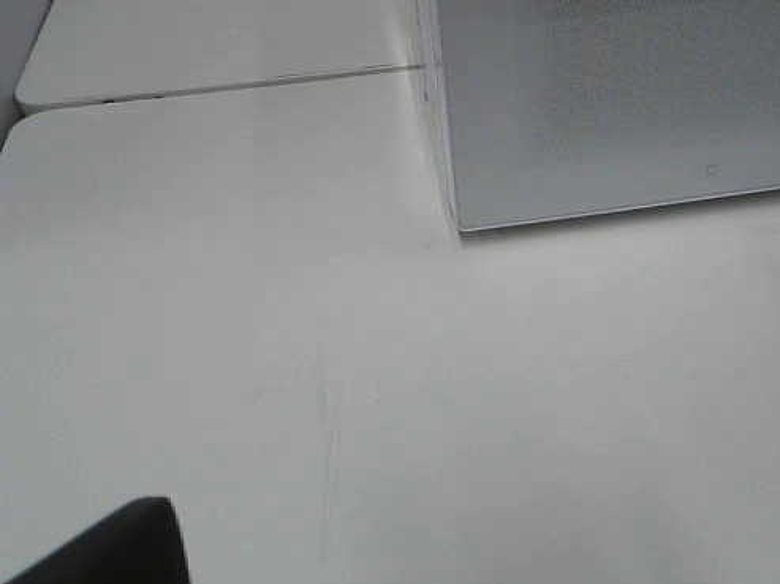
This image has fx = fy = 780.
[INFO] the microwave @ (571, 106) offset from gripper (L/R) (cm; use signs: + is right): 5
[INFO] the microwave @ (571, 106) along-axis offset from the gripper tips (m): 0.38
